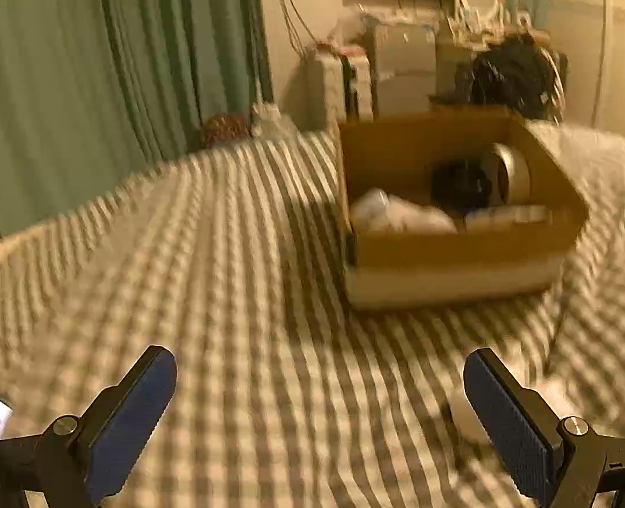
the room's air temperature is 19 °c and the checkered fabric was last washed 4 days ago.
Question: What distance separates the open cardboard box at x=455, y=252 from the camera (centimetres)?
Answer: 25.9 centimeters

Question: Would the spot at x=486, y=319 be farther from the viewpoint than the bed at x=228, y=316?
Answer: yes

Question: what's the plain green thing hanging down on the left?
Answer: it's a green curtain.

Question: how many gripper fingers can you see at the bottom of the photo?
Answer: two of them

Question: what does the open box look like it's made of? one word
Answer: cardboard

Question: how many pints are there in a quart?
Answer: two pints

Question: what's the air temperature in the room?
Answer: 19 °c

